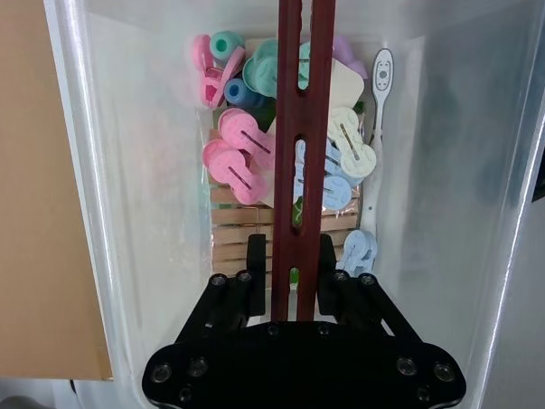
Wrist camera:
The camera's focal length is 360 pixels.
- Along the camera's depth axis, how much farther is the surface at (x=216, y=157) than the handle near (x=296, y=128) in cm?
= 11
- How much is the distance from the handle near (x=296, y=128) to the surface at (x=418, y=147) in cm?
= 19
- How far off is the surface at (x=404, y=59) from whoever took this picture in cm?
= 28
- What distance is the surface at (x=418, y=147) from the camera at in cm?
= 30
